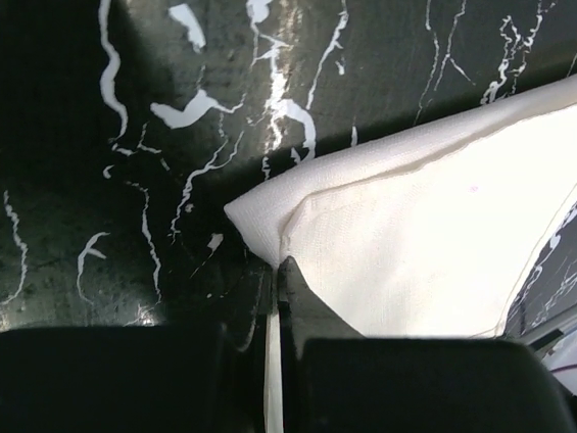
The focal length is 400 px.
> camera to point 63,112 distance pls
Approximately 3.4 in.
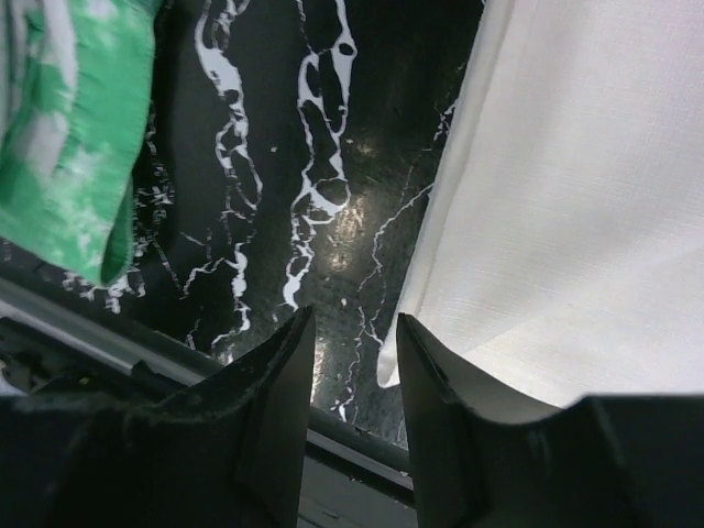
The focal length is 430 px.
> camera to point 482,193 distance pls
Approximately 7.3 in.
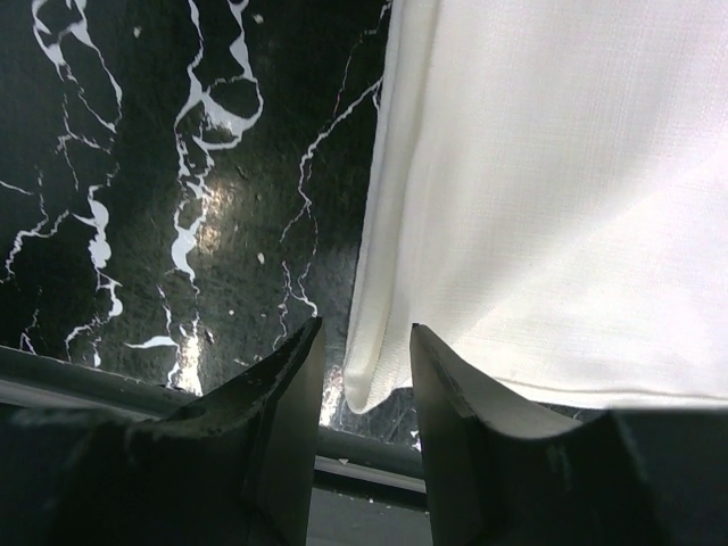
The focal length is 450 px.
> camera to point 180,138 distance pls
Approximately 6.1 in.
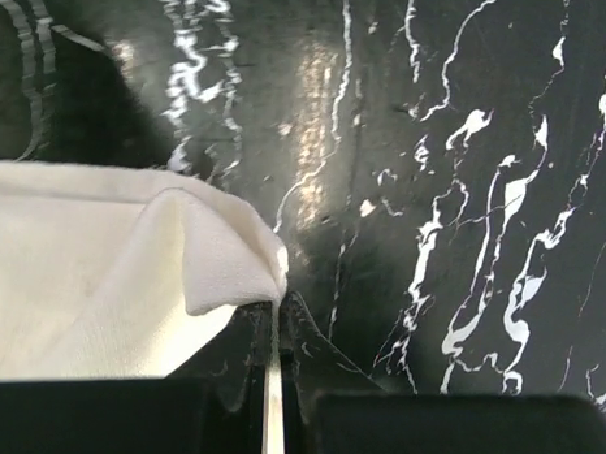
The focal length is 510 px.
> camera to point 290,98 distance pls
Approximately 6.5 in.
